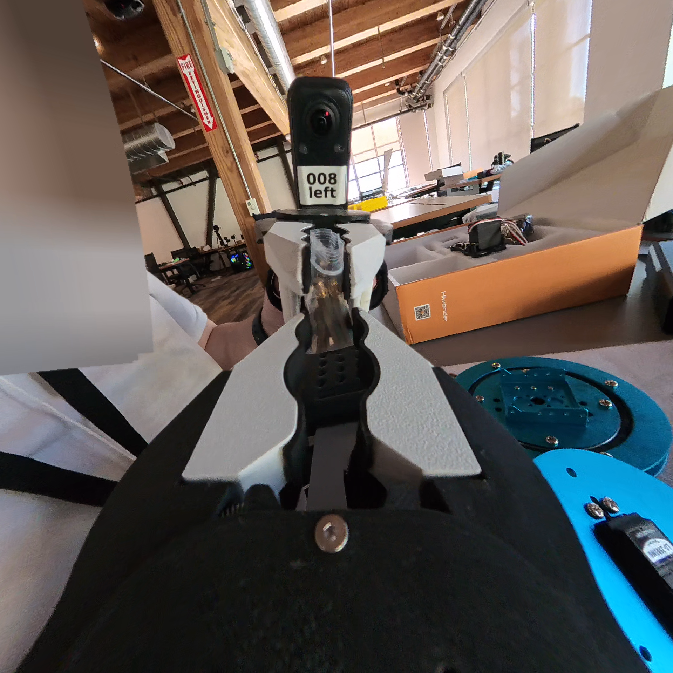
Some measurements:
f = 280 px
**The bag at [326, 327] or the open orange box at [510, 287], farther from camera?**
the open orange box

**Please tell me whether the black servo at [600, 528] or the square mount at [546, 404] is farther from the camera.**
the square mount

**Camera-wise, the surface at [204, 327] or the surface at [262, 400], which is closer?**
the surface at [262, 400]

